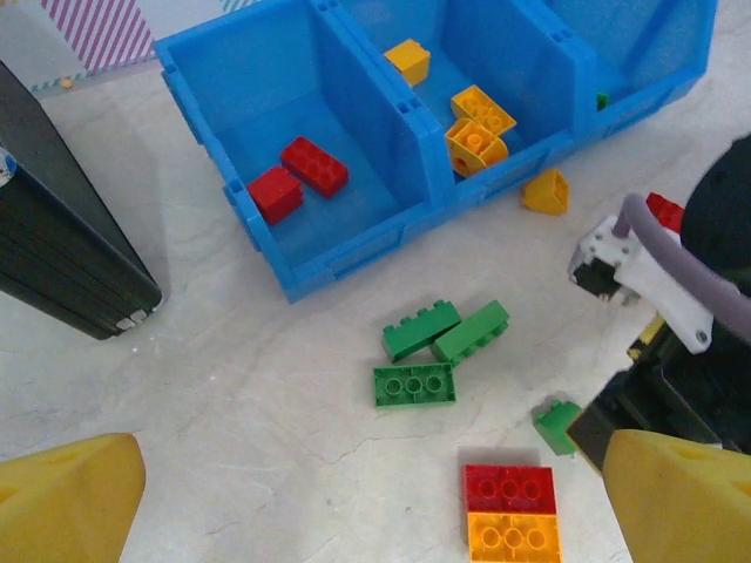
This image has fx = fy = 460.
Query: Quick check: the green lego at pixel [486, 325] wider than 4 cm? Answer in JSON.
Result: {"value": false}
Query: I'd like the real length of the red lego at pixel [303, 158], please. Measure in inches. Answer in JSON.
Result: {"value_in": 2.6}
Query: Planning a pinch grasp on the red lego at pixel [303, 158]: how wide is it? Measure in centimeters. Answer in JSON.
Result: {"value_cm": 3.4}
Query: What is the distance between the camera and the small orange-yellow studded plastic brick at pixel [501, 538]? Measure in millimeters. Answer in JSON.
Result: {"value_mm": 323}
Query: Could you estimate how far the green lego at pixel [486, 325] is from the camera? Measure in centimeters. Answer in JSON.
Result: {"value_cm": 37.2}
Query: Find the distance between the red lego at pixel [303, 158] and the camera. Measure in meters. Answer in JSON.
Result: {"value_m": 0.449}
